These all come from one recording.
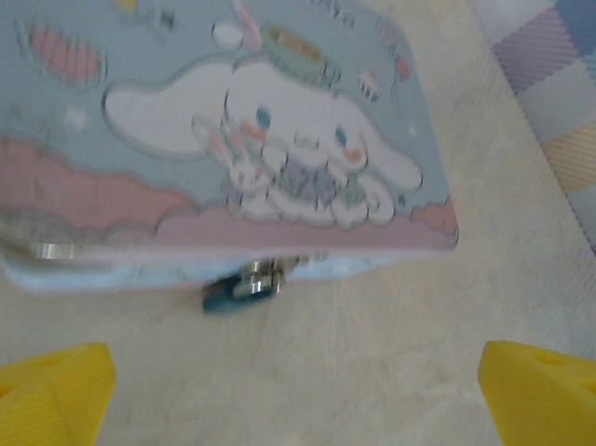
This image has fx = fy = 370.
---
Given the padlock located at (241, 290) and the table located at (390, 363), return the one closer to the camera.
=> padlock
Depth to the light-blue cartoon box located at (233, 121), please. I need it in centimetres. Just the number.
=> 11.3
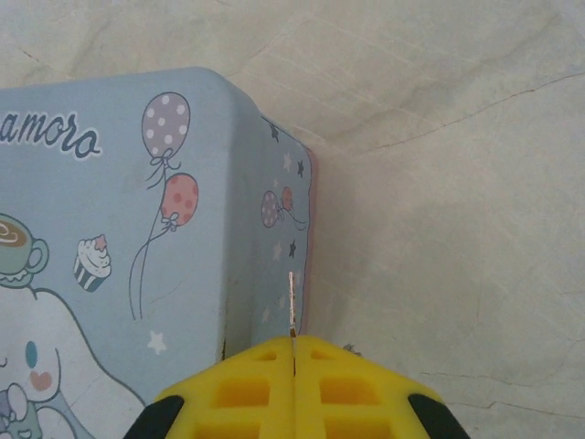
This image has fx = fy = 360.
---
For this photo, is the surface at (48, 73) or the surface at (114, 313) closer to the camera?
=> surface at (114, 313)
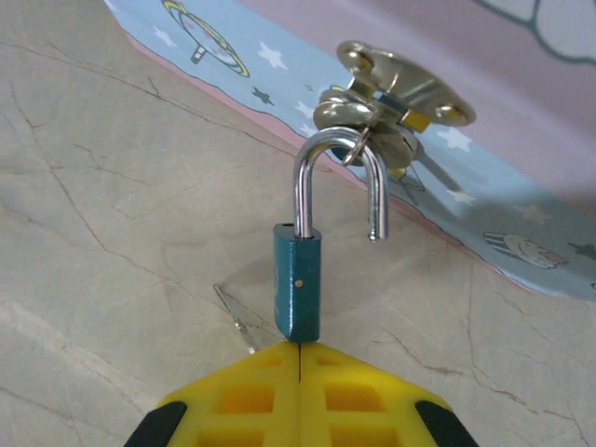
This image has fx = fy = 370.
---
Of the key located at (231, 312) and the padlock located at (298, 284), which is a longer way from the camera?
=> key
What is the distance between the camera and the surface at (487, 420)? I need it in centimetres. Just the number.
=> 11.5
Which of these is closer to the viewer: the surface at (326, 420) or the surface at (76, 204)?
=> surface at (326, 420)
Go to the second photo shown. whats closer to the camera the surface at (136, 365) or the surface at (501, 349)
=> surface at (136, 365)
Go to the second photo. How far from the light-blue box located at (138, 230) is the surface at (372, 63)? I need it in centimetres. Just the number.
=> 11.2
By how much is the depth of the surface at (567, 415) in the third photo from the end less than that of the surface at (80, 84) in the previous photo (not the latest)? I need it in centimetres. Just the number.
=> 3.5
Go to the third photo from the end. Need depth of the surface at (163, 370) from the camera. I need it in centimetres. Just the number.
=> 14.8
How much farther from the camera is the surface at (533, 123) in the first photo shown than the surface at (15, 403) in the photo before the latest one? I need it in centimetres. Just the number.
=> 46.5
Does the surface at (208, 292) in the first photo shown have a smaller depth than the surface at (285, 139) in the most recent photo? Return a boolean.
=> false
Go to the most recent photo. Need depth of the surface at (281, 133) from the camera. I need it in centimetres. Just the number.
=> 11.2
